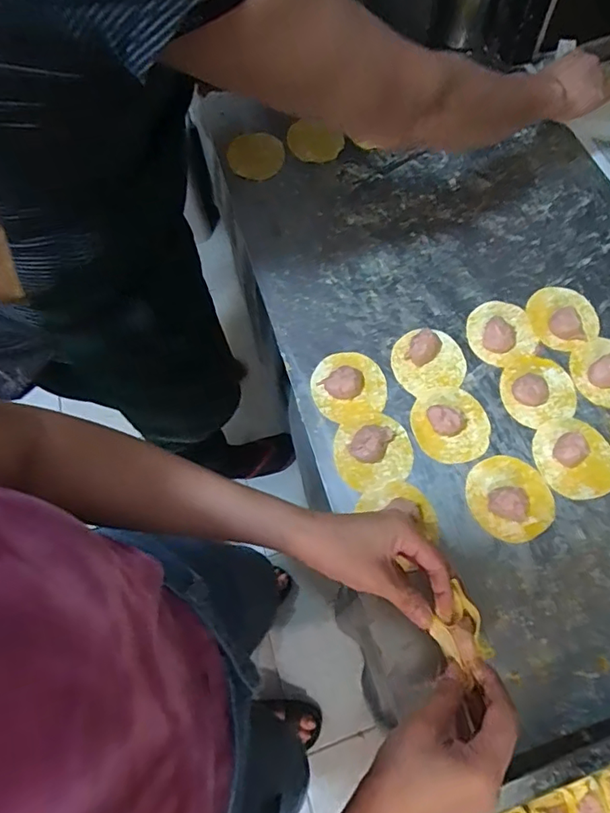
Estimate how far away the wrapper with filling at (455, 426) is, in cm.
53.8
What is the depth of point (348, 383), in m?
0.551
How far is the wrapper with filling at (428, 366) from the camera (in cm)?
57.1
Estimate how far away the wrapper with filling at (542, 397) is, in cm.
55.7
